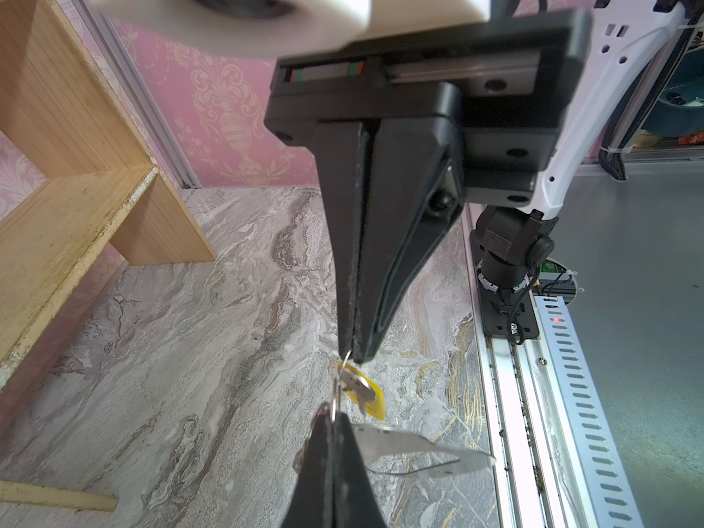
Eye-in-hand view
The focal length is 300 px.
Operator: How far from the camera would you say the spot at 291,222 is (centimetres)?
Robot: I'd estimate 64.9 centimetres.
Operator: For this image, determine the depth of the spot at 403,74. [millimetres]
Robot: 96 millimetres.
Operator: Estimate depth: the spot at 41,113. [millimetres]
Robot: Its depth is about 378 millimetres.
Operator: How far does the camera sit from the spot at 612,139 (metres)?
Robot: I'd estimate 0.612 metres.
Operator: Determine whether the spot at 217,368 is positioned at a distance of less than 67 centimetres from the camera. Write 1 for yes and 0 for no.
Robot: 1
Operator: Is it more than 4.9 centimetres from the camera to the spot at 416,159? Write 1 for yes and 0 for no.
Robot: 1
